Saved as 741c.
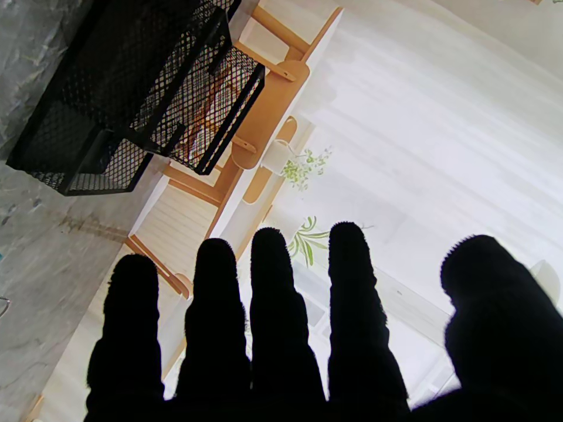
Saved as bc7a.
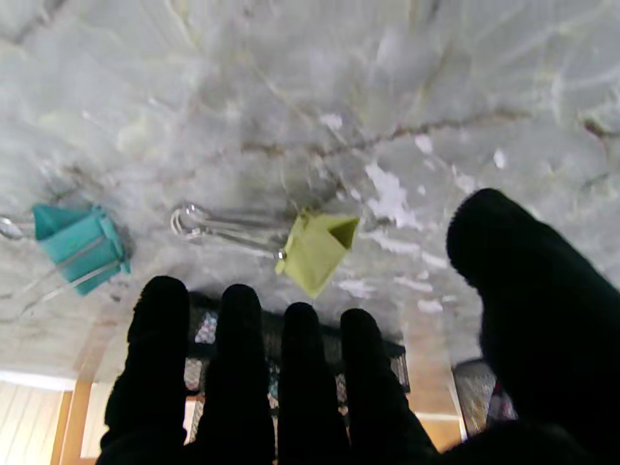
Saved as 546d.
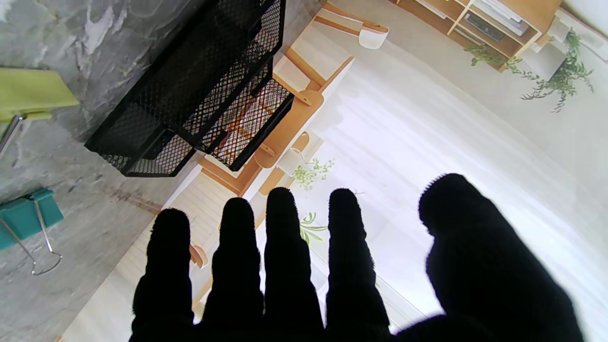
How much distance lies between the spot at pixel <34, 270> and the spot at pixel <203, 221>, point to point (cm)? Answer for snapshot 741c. 24.0 cm
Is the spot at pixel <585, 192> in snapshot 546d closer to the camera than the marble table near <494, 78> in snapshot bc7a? no
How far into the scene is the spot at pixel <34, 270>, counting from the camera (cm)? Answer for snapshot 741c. 32.0 cm
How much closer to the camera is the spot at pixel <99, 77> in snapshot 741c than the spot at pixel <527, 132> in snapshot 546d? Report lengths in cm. 22.4 cm
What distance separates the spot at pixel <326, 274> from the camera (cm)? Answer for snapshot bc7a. 16.7 cm
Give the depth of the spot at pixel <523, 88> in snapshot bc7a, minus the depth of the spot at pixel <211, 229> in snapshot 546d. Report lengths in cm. -41.0 cm
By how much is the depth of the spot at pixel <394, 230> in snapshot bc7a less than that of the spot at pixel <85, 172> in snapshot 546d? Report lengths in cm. 5.6 cm
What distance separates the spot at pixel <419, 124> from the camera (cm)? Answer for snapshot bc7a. 12.2 cm
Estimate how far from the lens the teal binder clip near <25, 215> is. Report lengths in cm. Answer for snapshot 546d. 18.3 cm
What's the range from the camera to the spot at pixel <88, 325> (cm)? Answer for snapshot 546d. 52.2 cm
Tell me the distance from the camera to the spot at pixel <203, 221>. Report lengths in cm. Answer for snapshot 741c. 52.7 cm
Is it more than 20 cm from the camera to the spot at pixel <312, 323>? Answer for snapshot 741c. yes
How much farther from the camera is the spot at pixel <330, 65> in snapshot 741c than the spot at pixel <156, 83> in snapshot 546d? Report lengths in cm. 24.8 cm
